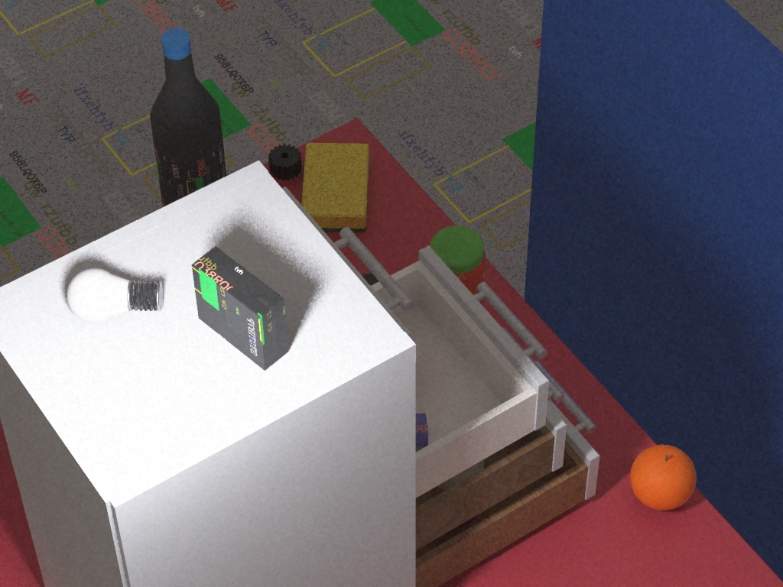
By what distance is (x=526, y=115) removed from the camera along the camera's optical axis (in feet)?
11.178

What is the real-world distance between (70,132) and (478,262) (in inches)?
51.61

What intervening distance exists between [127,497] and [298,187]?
0.889 m

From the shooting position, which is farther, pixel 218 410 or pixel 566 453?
pixel 566 453

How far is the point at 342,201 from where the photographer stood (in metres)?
2.434

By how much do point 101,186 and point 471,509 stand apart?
1418mm

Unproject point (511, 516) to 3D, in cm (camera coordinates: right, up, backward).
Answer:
(12.0, -22.3, -212.2)

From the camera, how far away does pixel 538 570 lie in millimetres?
2162

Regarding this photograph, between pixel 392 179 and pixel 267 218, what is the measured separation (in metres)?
0.679

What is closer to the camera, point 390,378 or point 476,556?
point 390,378

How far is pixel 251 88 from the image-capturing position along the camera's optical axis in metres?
3.449

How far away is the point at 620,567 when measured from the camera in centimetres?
216.3

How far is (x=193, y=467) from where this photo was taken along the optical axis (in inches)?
65.77

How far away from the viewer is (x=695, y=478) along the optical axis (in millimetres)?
2181

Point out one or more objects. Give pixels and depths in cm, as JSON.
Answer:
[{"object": "sponge", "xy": [336, 185], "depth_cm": 244.9}, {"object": "bulb", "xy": [110, 295], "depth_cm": 172.9}]

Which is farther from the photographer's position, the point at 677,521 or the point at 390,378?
the point at 677,521

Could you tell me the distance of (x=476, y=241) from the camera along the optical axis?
225.8cm

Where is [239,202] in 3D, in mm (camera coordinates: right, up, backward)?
(-131, 78, -1838)
